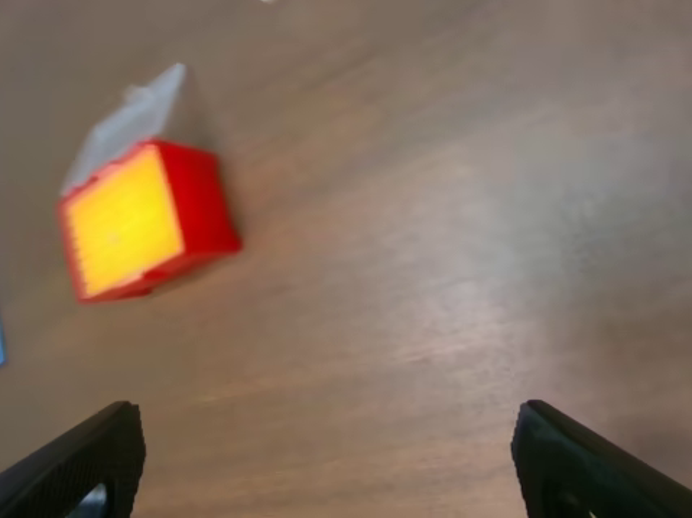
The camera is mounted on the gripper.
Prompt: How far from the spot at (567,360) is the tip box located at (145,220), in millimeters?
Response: 276

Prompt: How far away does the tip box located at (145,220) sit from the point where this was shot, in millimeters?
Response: 320

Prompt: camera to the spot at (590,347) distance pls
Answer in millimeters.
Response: 252

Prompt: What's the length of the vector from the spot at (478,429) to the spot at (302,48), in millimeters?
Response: 273

